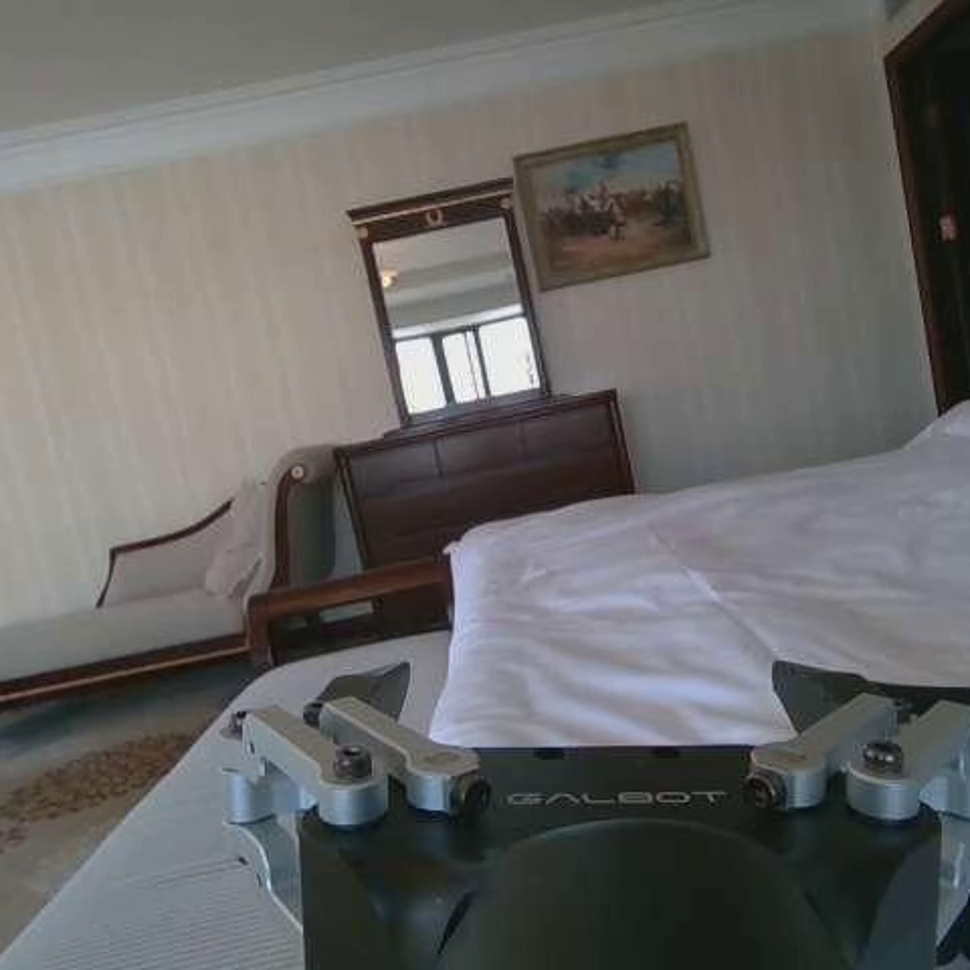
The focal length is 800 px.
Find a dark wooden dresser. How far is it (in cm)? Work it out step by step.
Position in the image: (421, 483)
Edge pixels: (349, 507), (624, 448)
Size in pixels = sqrt((624 - 349)**2 + (507 - 448)**2) = 281 px
Real size ~ 112.9 cm
Distance from the camera = focal length * real size / size in pixels = 800 * 112.9 / 281 = 321.4 cm
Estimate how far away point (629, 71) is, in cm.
358.5
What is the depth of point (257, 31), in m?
3.076
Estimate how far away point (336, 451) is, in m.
3.174
